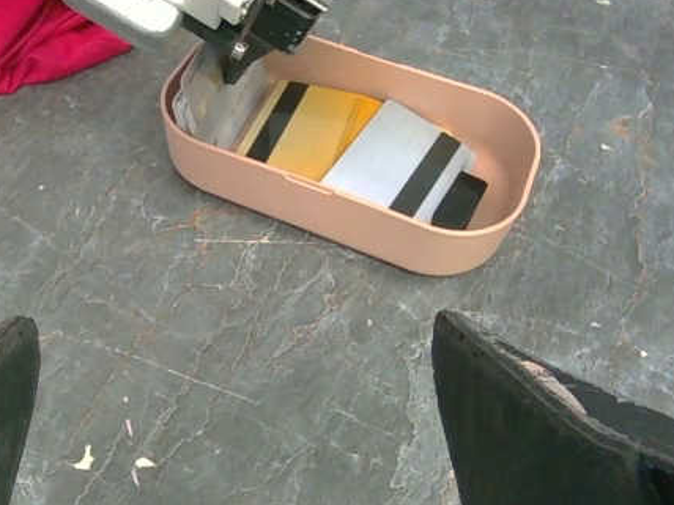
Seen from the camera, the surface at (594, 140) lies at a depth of 42.1 centimetres.
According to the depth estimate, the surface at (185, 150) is 33.3 centimetres from the camera.
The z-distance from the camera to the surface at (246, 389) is 30.5 centimetres.
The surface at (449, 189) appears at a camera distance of 36.9 centimetres.
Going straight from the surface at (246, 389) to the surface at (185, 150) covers 12.1 centimetres.
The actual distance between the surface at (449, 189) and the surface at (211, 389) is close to 16.3 centimetres.
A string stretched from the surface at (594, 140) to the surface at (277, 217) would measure 19.9 centimetres.
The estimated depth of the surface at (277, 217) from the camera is 34.8 centimetres.
